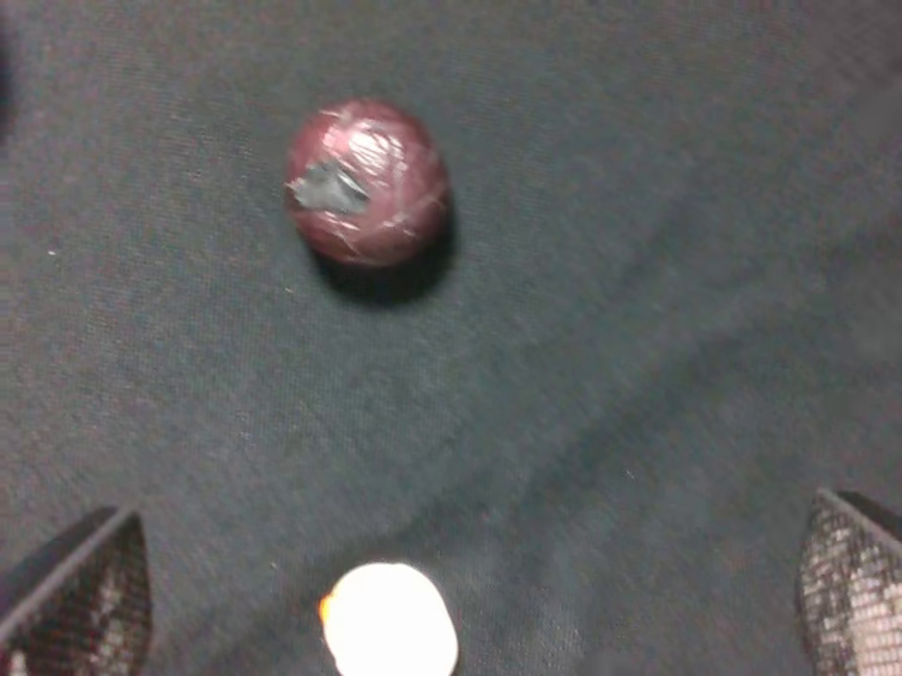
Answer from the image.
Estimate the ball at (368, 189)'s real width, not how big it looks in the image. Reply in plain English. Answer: Just about 6 centimeters.
